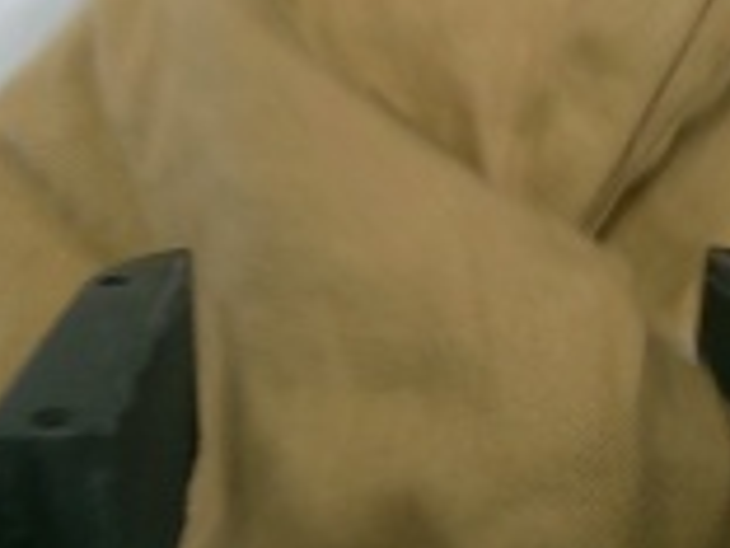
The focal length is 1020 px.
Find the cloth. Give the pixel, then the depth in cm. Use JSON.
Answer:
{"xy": [428, 274], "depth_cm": 9.3}

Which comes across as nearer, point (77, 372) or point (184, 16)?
point (77, 372)

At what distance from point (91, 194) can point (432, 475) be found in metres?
0.087

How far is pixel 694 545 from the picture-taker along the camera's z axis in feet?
0.273

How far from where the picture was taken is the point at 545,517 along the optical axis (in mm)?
82

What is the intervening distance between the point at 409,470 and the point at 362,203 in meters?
0.026

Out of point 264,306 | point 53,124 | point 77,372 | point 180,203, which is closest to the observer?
point 77,372

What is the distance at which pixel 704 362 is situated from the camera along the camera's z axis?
0.325 ft

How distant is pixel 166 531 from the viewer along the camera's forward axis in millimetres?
84

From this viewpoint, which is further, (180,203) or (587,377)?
(180,203)

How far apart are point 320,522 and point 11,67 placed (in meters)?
0.142

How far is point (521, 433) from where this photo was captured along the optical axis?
0.086m

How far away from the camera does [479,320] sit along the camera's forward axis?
0.090 meters

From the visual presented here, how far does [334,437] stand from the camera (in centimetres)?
9.2

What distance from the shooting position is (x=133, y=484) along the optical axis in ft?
0.242

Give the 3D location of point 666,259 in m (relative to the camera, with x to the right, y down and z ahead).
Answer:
(0.050, -0.002, 0.167)

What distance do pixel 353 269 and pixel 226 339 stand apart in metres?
0.015

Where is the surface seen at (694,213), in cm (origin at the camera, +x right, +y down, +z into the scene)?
(5.5, -1.0, 16.9)
